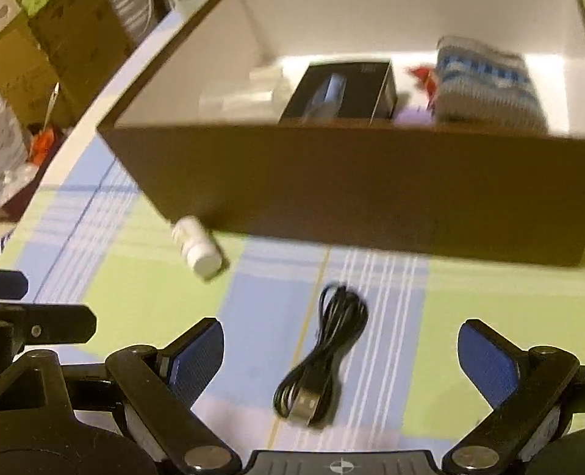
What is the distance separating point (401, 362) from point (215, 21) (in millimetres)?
356

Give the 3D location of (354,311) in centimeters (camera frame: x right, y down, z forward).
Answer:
(3.8, 4.6, 28.1)

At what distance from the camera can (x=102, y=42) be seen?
4.020ft

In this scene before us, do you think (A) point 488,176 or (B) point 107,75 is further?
(B) point 107,75

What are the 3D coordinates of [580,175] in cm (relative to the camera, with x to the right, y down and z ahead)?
(13.9, -2.9, 18.8)

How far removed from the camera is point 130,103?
1.101 feet

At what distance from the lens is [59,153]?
0.549 meters

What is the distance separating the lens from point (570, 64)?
311 mm

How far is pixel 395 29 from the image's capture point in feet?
1.342

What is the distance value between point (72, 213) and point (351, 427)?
1.226ft

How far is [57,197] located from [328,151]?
1.280 ft

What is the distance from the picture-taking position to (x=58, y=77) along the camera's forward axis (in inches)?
41.44

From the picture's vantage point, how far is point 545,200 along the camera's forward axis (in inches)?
8.36

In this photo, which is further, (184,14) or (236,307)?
(184,14)

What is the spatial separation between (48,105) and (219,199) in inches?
41.79

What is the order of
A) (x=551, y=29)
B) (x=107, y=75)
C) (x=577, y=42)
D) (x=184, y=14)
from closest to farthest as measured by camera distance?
(x=577, y=42) → (x=551, y=29) → (x=184, y=14) → (x=107, y=75)

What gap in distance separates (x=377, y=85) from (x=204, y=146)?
157mm

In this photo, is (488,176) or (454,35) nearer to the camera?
(488,176)

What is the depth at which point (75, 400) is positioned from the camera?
0.274 ft

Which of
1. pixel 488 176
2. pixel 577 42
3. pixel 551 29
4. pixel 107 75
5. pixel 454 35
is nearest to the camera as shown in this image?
pixel 488 176

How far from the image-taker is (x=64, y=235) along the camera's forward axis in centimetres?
44.4

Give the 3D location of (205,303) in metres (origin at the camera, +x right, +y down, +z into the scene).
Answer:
(-0.066, 0.049, 0.335)

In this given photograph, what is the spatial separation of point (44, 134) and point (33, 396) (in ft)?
3.960
